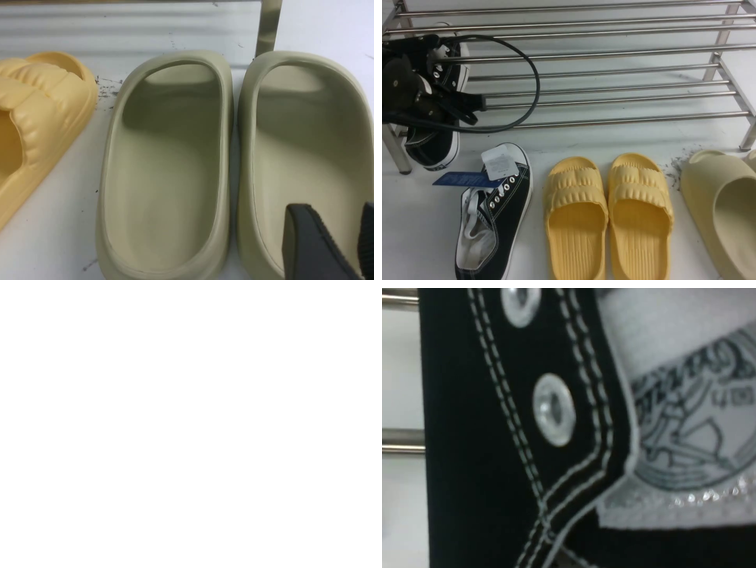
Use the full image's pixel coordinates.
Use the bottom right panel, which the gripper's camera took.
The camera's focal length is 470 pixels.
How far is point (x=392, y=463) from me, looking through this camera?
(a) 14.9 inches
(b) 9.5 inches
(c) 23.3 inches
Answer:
(b) 9.5 inches
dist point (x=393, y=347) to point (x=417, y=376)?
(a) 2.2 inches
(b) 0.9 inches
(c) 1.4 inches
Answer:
(b) 0.9 inches
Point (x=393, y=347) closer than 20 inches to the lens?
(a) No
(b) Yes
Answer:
(b) Yes
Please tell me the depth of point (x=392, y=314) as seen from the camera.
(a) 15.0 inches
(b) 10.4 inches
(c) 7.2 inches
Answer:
(b) 10.4 inches
